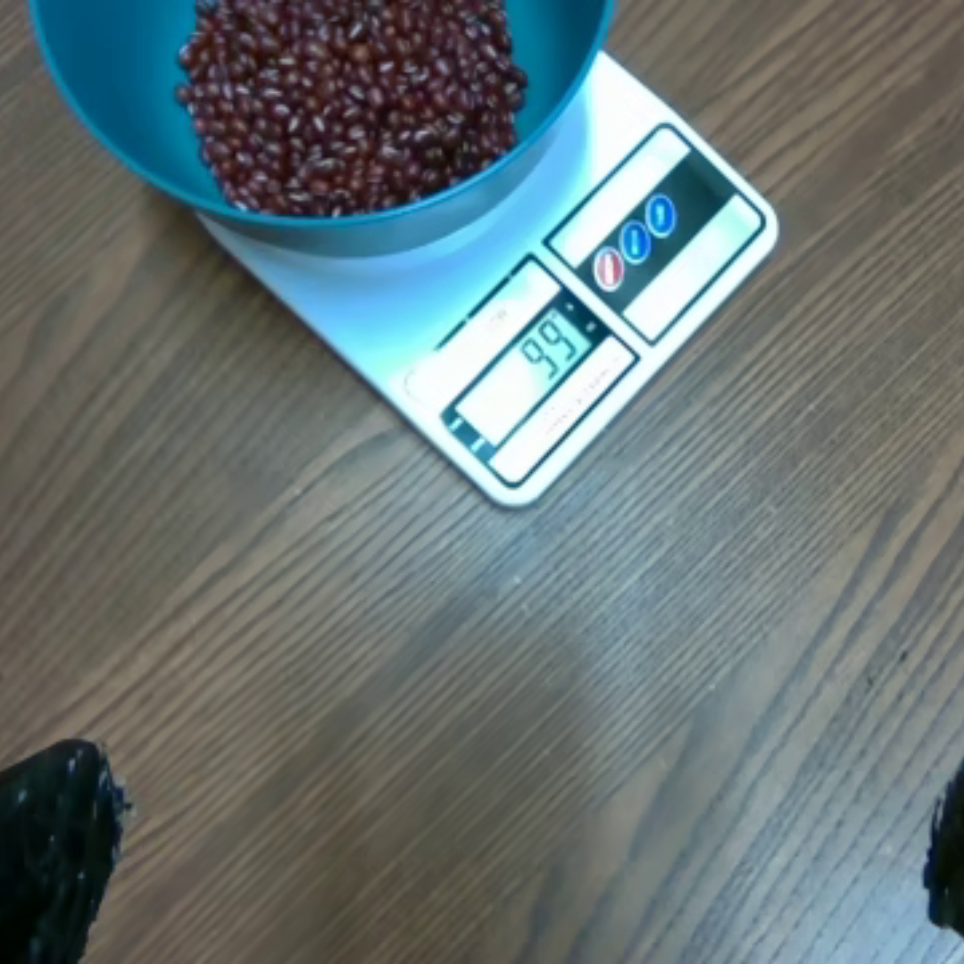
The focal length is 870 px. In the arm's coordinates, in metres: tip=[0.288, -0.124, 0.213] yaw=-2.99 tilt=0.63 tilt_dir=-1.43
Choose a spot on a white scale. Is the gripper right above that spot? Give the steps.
White scale: pixel (512, 325)
Going straight down, the gripper lands at: (534, 687)
Offset right in the image ~ -0.009 m
Offset up in the image ~ 0.129 m
Image right, in the arm's axes = (cos(yaw), sin(yaw)) = (cos(-2.99), sin(-2.99)) = (-0.989, -0.151)
Image up, in the arm's axes = (-sin(yaw), cos(yaw)) = (0.151, -0.989)
Move = offset right * image right + offset up * image up = -0.009 * (-0.989, -0.151) + 0.129 * (0.151, -0.989) = (0.028, -0.126) m
Goal = tip + move = (0.288, -0.124) + (0.028, -0.126) = (0.316, -0.250) m
Length of the move = sqrt(0.028**2 + (-0.126)**2) = 0.129 m
Lined up (within 0.02 m)? 0.129 >= 0.02, so no
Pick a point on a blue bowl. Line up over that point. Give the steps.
Blue bowl: pixel (113, 41)
Going straight down, the gripper lands at: (534, 687)
Offset right in the image ~ -0.133 m
Offset up in the image ~ 0.198 m
Image right, in the arm's axes = (cos(yaw), sin(yaw)) = (cos(-2.99), sin(-2.99)) = (-0.989, -0.151)
Image up, in the arm's axes = (-sin(yaw), cos(yaw)) = (0.151, -0.989)
Move = offset right * image right + offset up * image up = -0.133 * (-0.989, -0.151) + 0.198 * (0.151, -0.989) = (0.161, -0.176) m
Goal = tip + move = (0.288, -0.124) + (0.161, -0.176) = (0.449, -0.300) m
Length of the move = sqrt(0.161**2 + (-0.176)**2) = 0.239 m
Already lined up (within 0.02 m)? 0.239 >= 0.02, so no
